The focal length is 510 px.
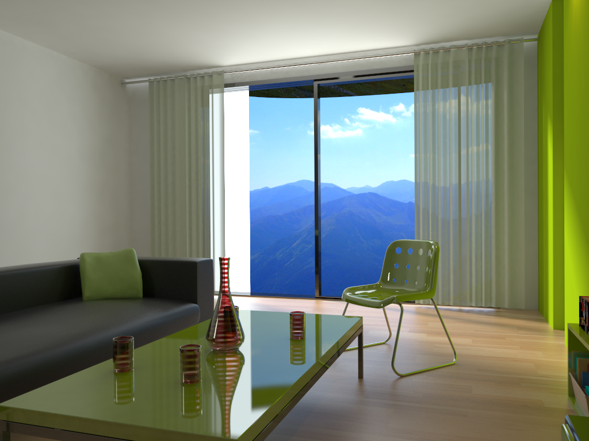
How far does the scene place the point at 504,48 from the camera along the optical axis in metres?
4.89

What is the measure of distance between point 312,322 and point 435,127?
122 inches

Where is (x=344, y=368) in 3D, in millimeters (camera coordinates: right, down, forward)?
(299, 892, 3062)

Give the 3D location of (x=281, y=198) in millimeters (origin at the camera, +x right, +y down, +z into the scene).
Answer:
(-300, -500, 11830)

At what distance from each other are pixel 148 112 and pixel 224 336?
4806 mm

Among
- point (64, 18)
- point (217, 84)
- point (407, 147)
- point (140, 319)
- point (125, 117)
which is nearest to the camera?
point (140, 319)

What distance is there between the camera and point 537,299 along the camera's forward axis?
4.93 meters

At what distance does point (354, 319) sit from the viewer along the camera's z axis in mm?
2815

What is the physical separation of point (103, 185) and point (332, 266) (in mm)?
6803

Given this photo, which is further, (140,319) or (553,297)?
(553,297)

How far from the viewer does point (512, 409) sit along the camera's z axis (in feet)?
7.88

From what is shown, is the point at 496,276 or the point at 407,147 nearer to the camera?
the point at 496,276

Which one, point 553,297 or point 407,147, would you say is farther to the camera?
point 407,147

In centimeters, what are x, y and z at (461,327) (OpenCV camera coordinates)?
(136, 88, 417)

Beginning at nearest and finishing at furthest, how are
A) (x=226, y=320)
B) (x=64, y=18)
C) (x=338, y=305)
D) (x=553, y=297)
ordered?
(x=226, y=320) < (x=553, y=297) < (x=64, y=18) < (x=338, y=305)

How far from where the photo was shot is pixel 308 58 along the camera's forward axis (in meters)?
5.52

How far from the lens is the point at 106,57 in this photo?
17.9ft

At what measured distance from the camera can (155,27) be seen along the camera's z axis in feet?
15.1

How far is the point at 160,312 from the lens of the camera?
3.06m

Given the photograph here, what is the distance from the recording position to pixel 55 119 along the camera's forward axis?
17.2 feet

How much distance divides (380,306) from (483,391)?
70 cm

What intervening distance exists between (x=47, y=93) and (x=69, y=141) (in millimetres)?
537

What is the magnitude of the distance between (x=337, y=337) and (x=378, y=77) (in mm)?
3737
